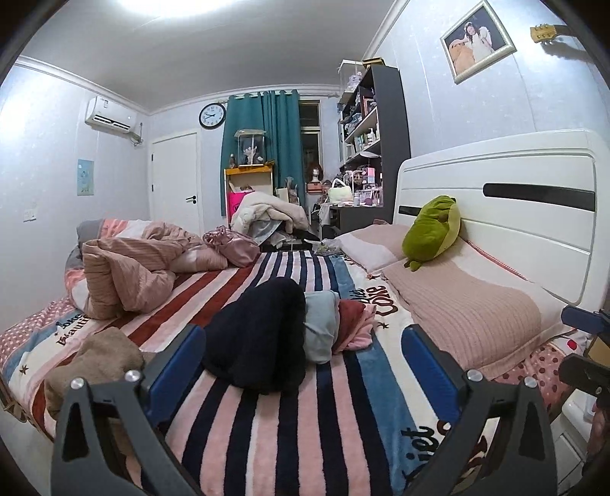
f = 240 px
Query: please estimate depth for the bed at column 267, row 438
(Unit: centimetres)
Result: The bed at column 267, row 438 sits about 28.0 cm away.
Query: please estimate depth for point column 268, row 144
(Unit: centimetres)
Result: Point column 268, row 144 sits about 289.1 cm away.
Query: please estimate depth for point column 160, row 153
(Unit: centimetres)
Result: Point column 160, row 153 sits about 289.1 cm away.
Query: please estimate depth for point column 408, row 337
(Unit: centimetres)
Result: Point column 408, row 337 sits about 10.5 cm away.
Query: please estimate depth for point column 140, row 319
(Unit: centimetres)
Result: Point column 140, row 319 sits about 61.5 cm away.
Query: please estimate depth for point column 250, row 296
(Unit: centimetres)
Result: Point column 250, row 296 sits about 48.8 cm away.
